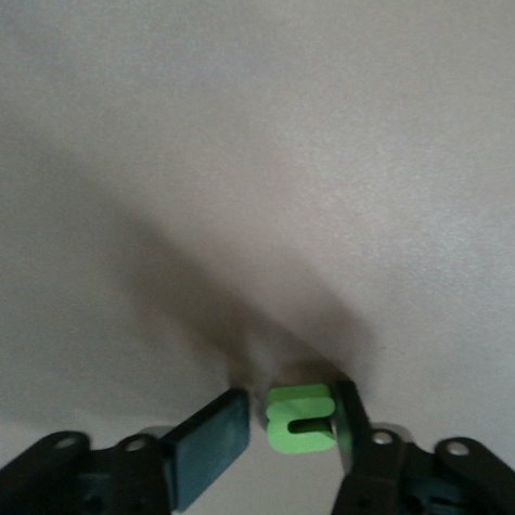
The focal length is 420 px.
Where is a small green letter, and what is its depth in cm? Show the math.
Position in the image: (298, 428)
Opposite edges: (299, 386), (302, 452)
Apparent span = sqrt((302 - 299)**2 + (452 - 386)**2) = 66 px
Actual span ~ 2.3 cm
Depth = focal length * actual span / apparent span = 420 * 2.3 / 66 = 14.6 cm
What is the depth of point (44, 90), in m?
0.11
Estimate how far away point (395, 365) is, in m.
0.15
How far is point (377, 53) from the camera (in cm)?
12.1
